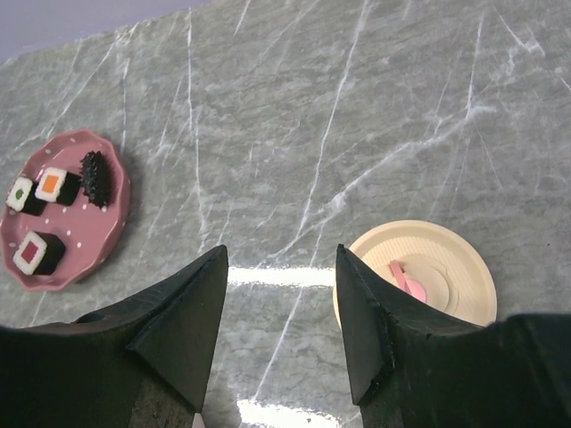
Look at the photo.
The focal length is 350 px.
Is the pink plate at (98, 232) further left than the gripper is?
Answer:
yes
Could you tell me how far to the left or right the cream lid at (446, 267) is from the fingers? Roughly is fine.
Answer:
right 12 centimetres
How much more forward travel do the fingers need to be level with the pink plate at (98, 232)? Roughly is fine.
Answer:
about 15 centimetres
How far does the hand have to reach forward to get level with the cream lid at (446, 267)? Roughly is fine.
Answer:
about 5 centimetres
